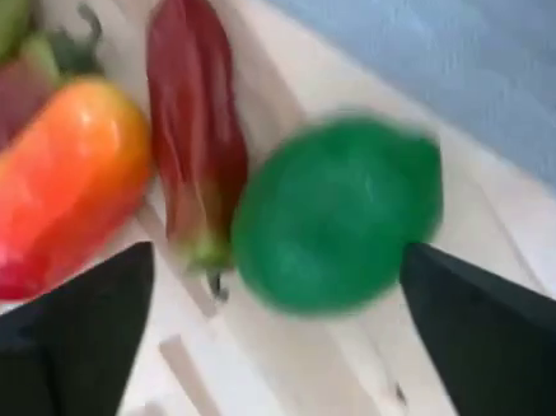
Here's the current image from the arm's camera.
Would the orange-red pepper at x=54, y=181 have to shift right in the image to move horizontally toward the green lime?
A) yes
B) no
A
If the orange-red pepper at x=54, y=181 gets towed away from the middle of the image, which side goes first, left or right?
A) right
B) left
B
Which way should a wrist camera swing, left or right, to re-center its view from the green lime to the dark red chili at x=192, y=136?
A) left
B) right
A
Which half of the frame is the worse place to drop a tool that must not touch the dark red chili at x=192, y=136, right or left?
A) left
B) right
A
